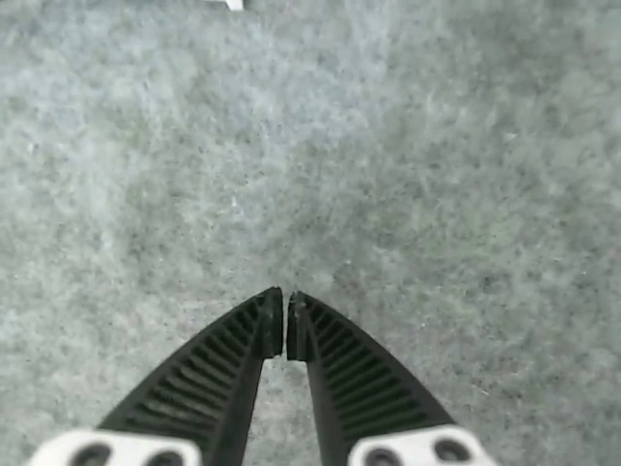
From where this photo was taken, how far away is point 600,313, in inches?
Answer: Approx. 5.2 in.
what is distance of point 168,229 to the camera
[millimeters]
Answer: Approx. 129 mm.
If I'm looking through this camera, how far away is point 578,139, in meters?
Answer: Approx. 0.127 m.
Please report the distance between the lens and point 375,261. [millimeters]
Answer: Approx. 131 mm.
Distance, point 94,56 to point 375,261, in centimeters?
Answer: Approx. 9.9 cm.
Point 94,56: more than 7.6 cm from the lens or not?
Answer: Yes.
